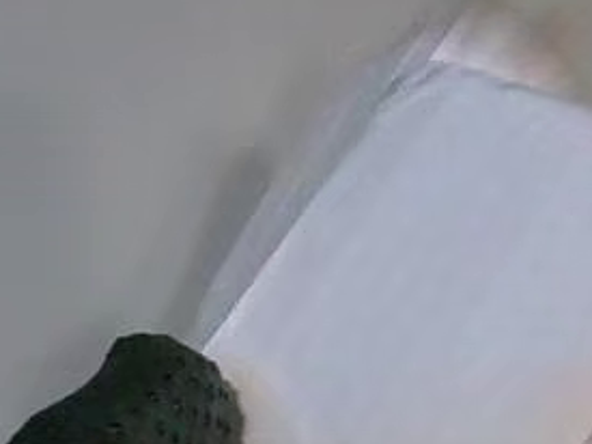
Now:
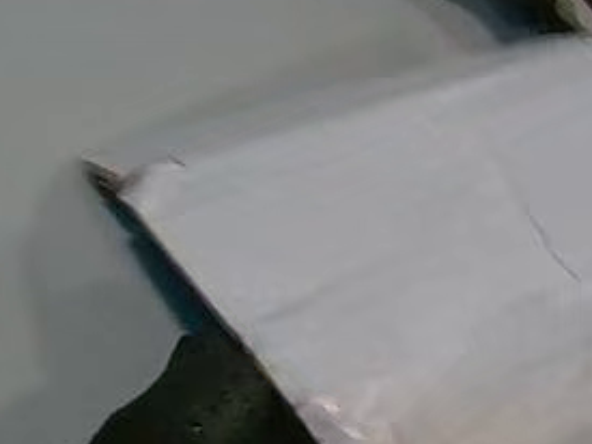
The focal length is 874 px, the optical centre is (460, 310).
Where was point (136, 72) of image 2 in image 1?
out of view
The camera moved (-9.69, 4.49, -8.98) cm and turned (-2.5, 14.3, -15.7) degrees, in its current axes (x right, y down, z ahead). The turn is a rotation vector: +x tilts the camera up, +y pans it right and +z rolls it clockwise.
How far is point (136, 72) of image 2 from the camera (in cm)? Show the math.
Same point in image 1: out of view, so can't triangulate
Estimated depth ~ 12.5 cm
